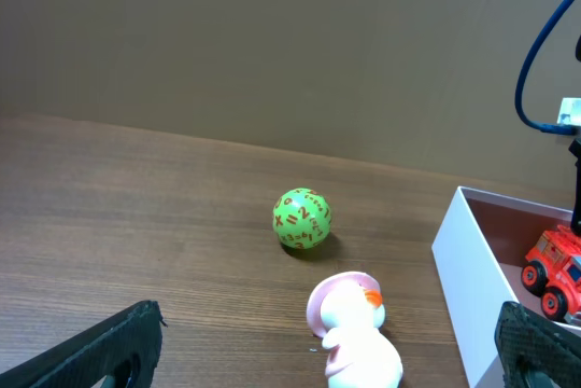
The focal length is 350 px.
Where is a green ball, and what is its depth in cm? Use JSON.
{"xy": [302, 213], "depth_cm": 35.2}
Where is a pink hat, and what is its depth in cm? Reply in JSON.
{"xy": [359, 278], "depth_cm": 29.5}
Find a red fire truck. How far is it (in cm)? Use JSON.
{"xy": [570, 276], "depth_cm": 34.3}
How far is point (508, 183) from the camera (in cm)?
68.4
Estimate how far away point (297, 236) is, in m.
0.360
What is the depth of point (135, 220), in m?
0.371
